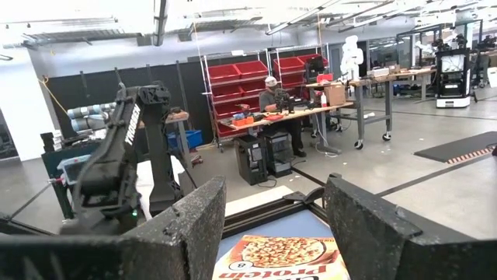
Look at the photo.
Getting the TCP in line with the cereal box at [283, 260] takes 5 cm to the right and 28 cm down.
Projected onto the approach axis, the distance from the fingertips to the cereal box at [283, 260] comes to 23 cm.
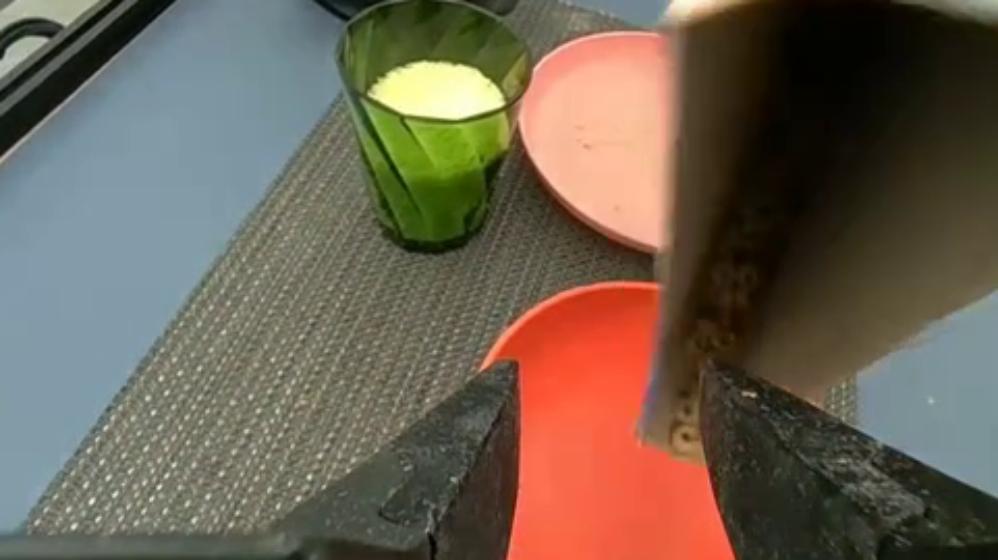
Projected onto the approach axis, the distance from the fingertips to the bowl at [600, 428] comes to 18 cm.
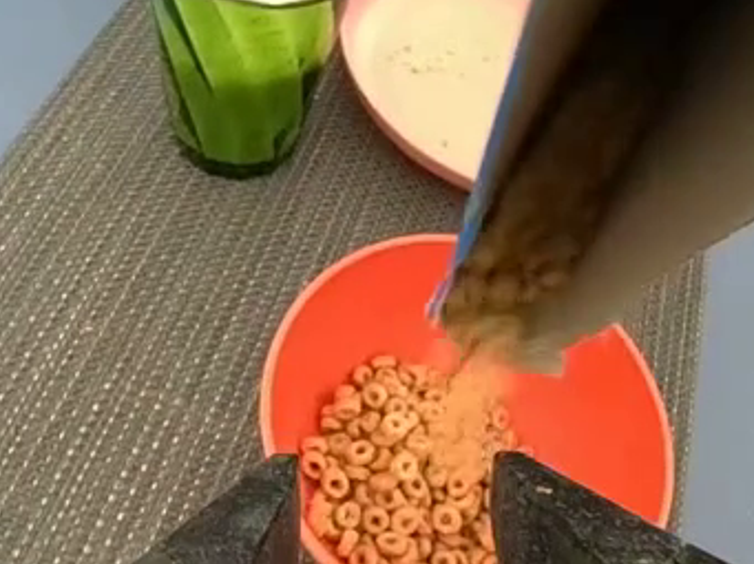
Projected onto the approach axis, the distance from the fingertips to the dark grey woven placemat at [54, 370] comes to 18 cm.
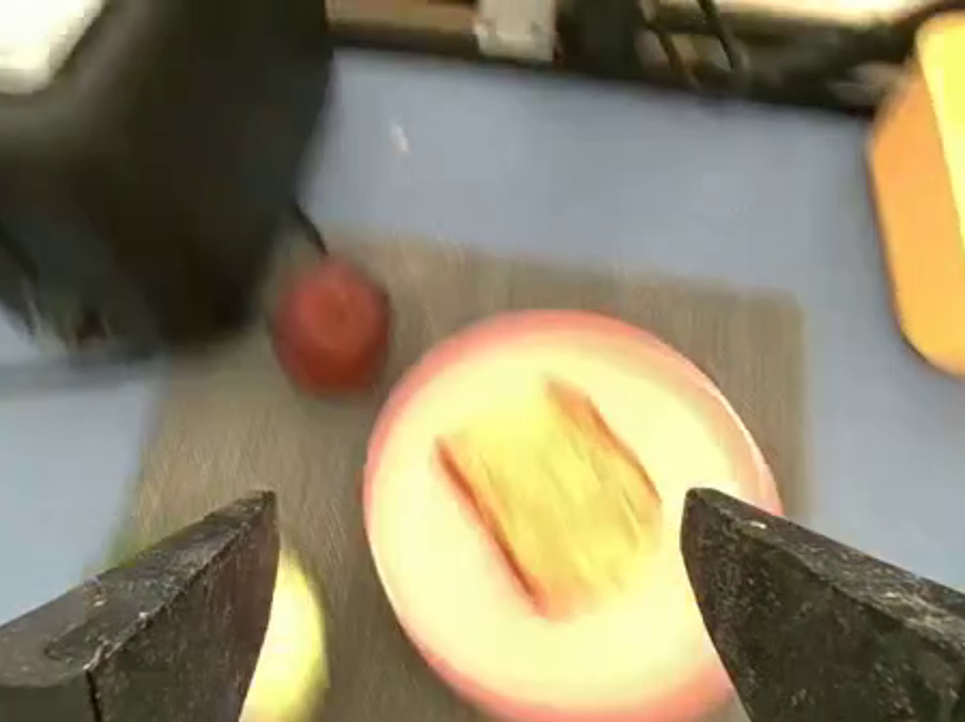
Projected onto the approach axis, the distance from the fingertips to the small red apple at [332, 325] comes to 22 cm.
